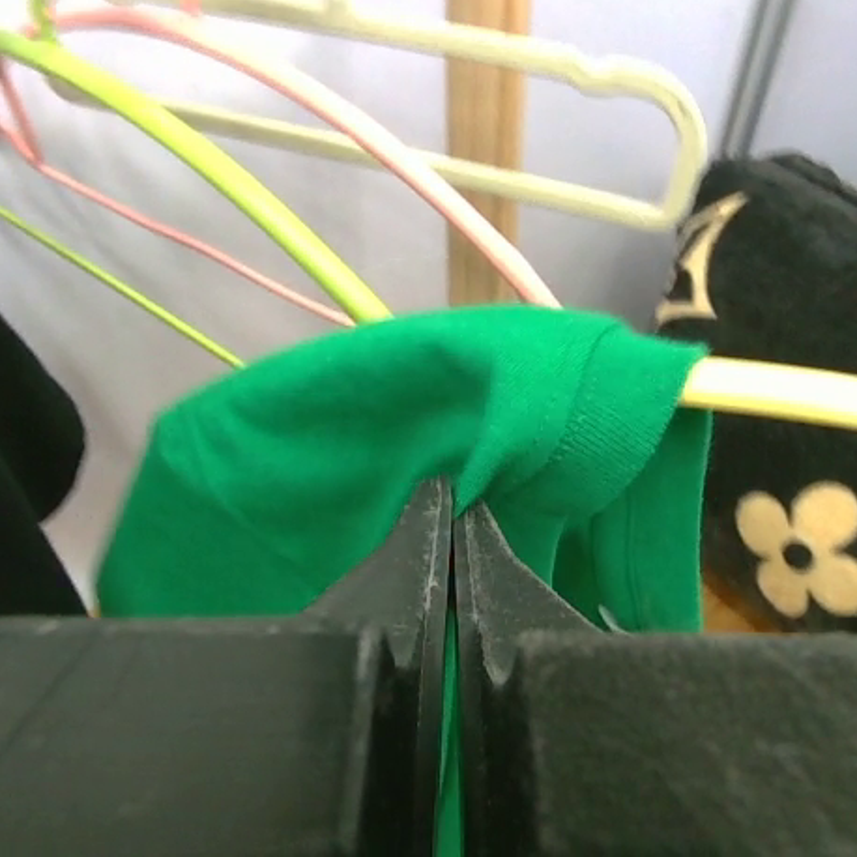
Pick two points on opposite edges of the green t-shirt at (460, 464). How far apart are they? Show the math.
True size ≈ 13.3 cm
Opposite edges: (144, 456), (703, 471)
Size in pixels = sqrt((703 - 144)^2 + (471 - 456)^2) = 559 px
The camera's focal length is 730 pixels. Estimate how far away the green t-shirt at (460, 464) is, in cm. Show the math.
Distance = focal length * true size / size in pixels = 730 * 13.3 / 559 = 17.4 cm
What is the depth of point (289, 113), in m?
0.525
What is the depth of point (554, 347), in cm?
14.0
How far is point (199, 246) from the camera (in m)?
0.539
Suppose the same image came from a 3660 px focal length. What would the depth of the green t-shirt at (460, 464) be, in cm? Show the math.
Distance = focal length * true size / size in pixels = 3660 * 13.3 / 559 = 87.1 cm
